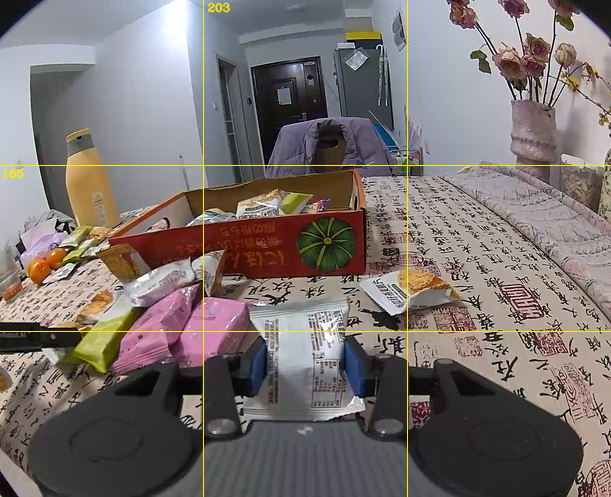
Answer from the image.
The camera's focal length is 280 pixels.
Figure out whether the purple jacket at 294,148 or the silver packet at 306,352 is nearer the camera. The silver packet, it seems.
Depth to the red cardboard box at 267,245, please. Close to 28.5 cm.
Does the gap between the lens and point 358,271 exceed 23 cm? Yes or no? Yes.
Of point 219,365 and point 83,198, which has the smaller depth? Point 219,365 is closer to the camera.
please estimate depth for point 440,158 Around 147.7 cm.
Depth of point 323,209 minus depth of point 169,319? Close to 18.7 cm.
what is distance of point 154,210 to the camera Approximately 40.8 cm.
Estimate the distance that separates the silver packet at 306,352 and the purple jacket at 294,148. Approximately 123.8 cm.
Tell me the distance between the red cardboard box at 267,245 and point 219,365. About 20.7 cm apart.
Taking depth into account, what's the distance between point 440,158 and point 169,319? Roughly 173.9 cm in a straight line.
